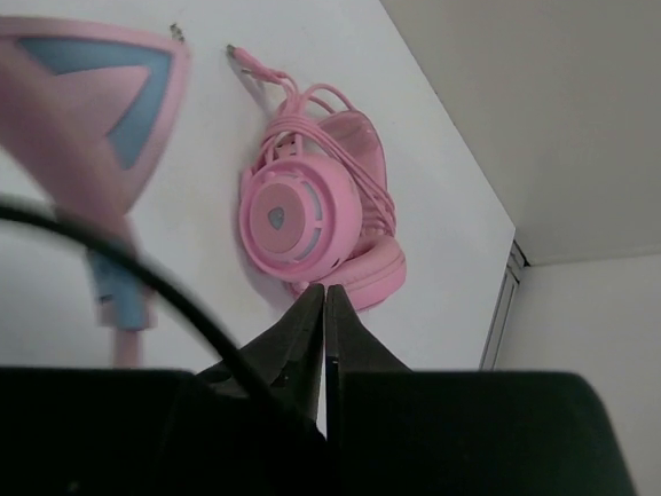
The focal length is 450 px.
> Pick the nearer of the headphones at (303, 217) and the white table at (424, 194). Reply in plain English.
Closer: the headphones
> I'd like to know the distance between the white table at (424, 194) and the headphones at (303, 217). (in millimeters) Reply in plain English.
About 312 mm apart.
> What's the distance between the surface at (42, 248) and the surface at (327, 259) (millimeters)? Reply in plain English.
roughly 190 mm
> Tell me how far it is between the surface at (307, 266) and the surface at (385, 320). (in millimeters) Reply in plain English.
roughly 198 mm
